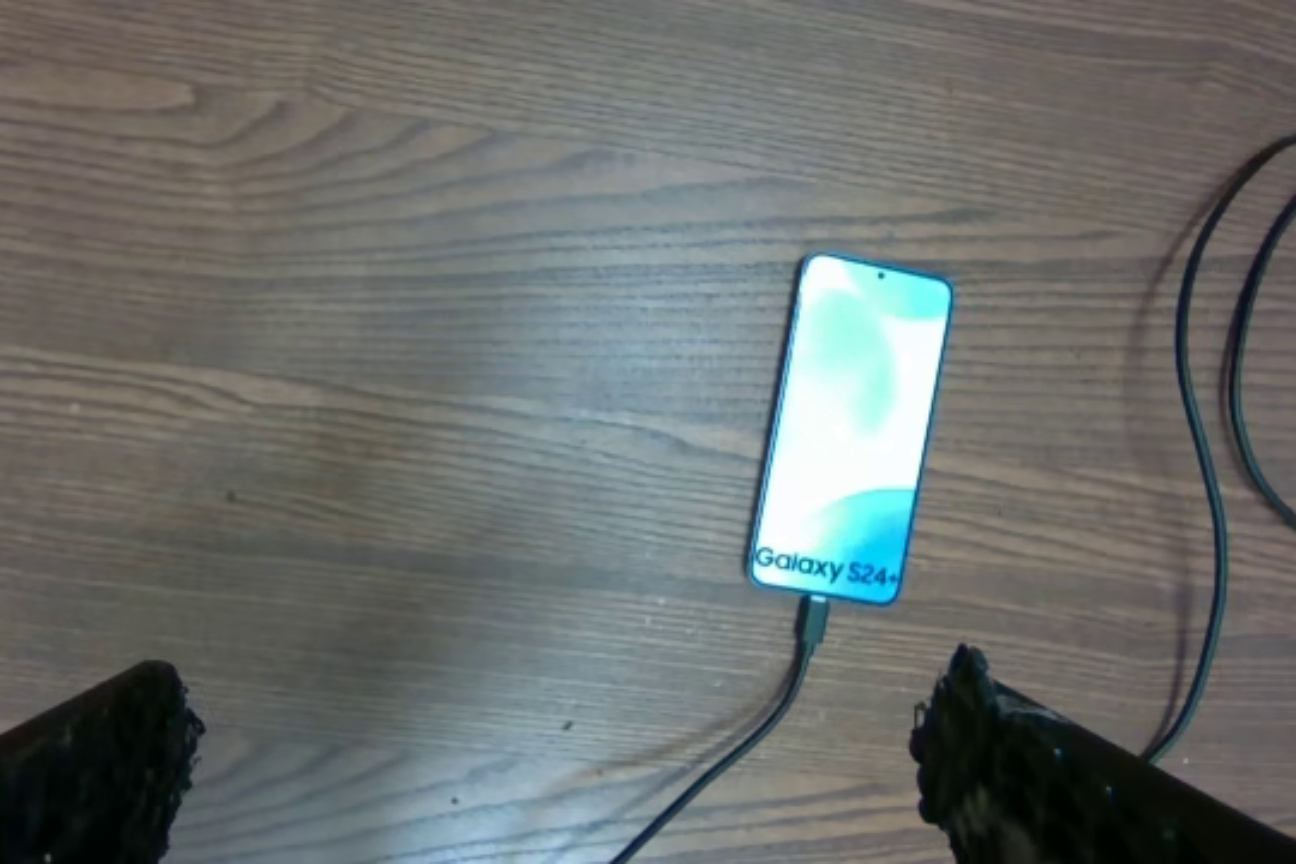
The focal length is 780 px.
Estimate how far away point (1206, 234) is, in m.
0.388
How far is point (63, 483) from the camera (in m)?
0.336
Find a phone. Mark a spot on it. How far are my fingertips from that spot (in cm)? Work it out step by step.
Where the fingertips would meet: pixel (562, 709), depth ≈ 9.5 cm
Phone: pixel (870, 308), depth ≈ 36.4 cm
Ahead = object depth − fingertip depth = 36.4 − 9.5 = 26.9 cm
Right of the fingertips ≈ 14.1 cm
Down from the fingertips ≈ -9.2 cm
Distance = √(ahead² + right² + down²) = √(26.9² + 14.1² + (-9.2)²) = 31.7 cm
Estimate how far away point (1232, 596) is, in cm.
39.7
